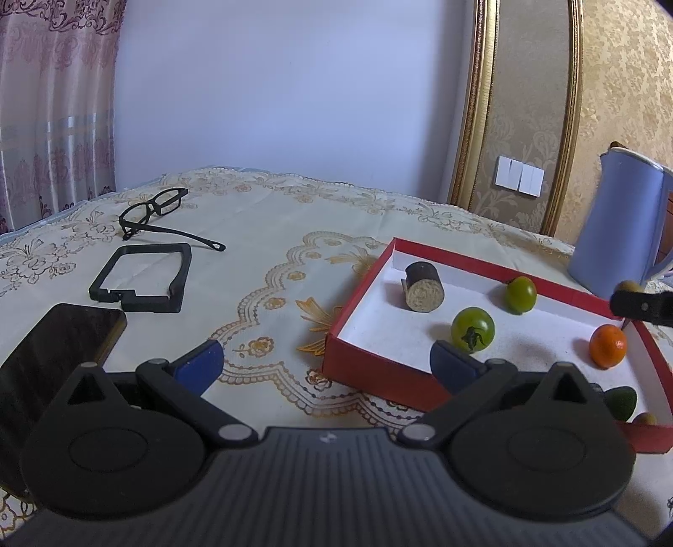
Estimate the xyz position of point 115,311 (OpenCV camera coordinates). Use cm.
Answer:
(-16.2, 3.4, 19.8)

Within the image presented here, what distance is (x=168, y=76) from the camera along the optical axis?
83.3 centimetres

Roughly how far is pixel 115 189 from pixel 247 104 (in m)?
0.645

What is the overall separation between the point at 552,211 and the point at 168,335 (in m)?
1.067

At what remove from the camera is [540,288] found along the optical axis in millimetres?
279

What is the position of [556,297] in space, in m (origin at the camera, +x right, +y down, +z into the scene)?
(0.248, 0.034, 0.273)

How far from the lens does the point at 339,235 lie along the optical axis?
1.337 ft

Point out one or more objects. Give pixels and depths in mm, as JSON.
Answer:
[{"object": "red box", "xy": [370, 369], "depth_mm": 168}, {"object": "tomatoes", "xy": [473, 328], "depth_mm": 204}]

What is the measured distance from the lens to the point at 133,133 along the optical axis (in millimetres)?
923

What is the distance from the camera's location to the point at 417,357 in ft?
0.690

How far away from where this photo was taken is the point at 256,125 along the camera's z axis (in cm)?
89.8

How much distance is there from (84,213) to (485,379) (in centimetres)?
55.0

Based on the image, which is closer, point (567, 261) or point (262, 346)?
point (262, 346)

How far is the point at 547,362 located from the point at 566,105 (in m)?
0.937

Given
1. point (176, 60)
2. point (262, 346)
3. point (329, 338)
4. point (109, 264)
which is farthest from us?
point (176, 60)

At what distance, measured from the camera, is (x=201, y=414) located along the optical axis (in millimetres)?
65

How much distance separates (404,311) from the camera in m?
0.262
